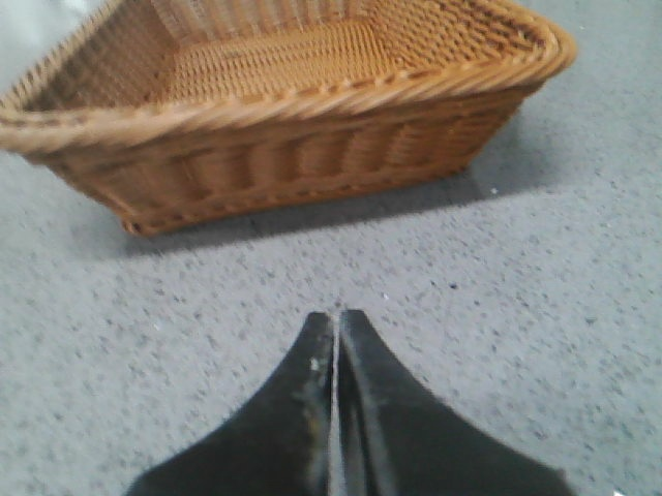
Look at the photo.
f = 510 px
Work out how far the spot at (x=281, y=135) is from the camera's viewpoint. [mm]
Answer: 194 mm.
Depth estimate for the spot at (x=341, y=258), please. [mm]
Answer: 216 mm.
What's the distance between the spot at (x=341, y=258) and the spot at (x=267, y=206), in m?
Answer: 0.048 m.
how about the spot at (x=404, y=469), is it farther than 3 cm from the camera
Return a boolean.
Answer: True
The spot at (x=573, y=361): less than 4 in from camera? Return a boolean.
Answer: False
